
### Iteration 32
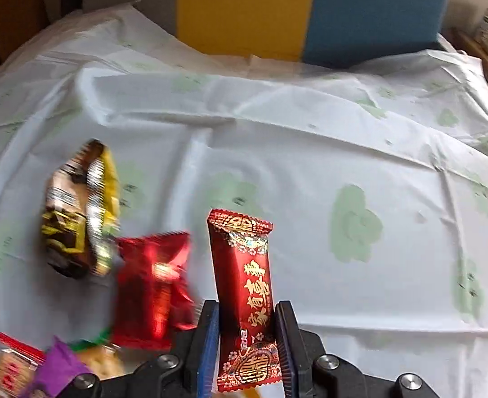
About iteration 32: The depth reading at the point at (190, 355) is 0.076 m.
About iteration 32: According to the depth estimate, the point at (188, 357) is 0.076 m from the camera.

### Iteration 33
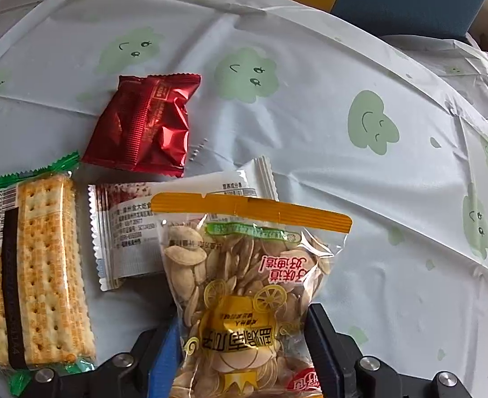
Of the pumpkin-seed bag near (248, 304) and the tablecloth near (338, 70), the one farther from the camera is the tablecloth.
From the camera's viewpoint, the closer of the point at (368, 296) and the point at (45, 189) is the point at (45, 189).
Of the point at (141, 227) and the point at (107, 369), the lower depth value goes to the point at (107, 369).
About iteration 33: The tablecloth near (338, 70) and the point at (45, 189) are 0.222 m apart.
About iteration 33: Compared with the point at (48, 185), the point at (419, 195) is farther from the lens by 0.058 m.
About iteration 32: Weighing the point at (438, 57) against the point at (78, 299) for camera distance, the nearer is the point at (78, 299).
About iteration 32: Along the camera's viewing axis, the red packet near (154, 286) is 0.155 m out.
